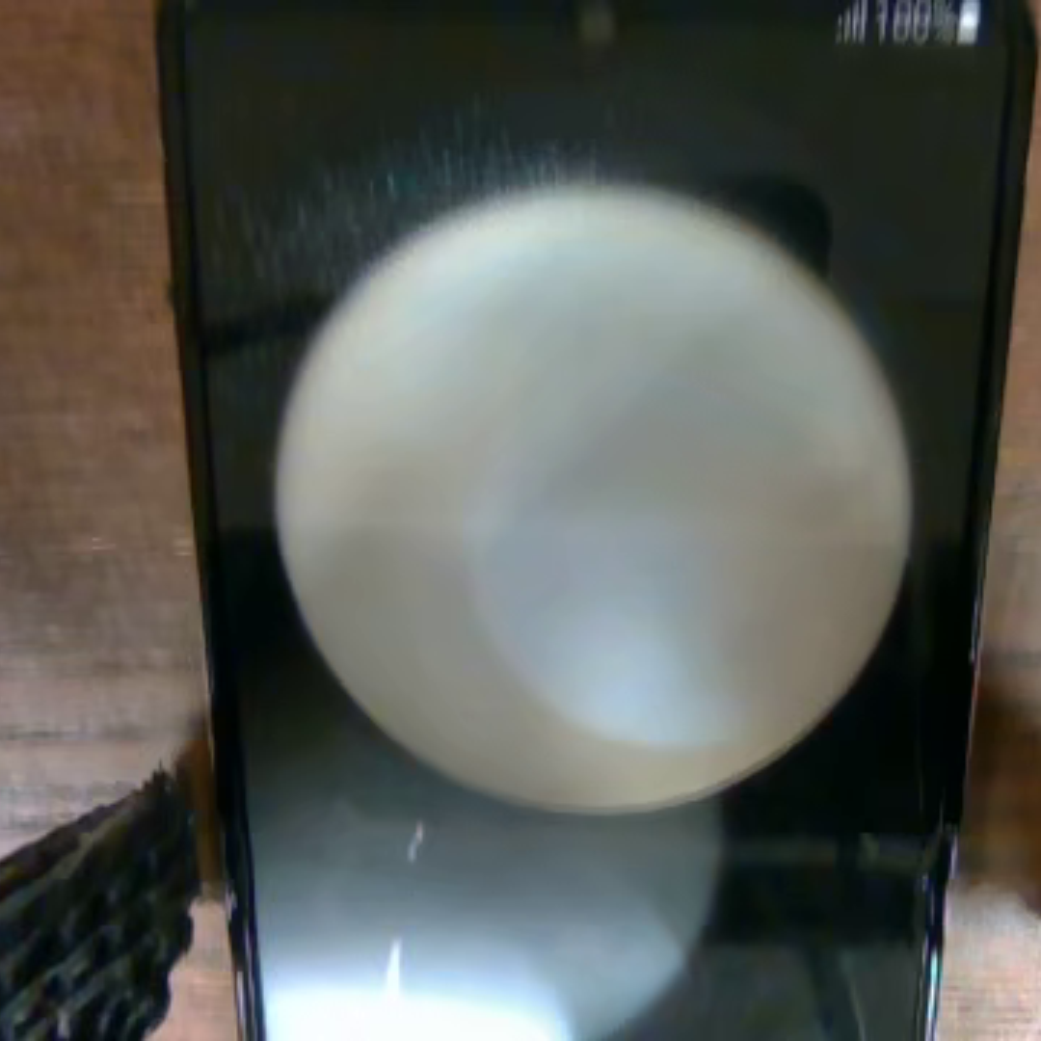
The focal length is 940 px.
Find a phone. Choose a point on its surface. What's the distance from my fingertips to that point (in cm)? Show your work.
Where the fingertips would meet: pixel (639, 855), depth ≈ 9.5 cm
Phone: pixel (452, 912), depth ≈ 9.9 cm
Forward = object depth - fingertip depth = 9.9 - 9.5 = 0.4 cm
Right of the fingertips ≈ -2.0 cm
Down from the fingertips ≈ 0.7 cm
Straight-line distance = √(forward² + right² + down²) = √(0.4² + (-2.0)² + 0.7²) = 2.2 cm
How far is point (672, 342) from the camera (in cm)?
8.5
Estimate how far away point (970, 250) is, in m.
0.09
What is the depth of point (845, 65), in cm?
8.2
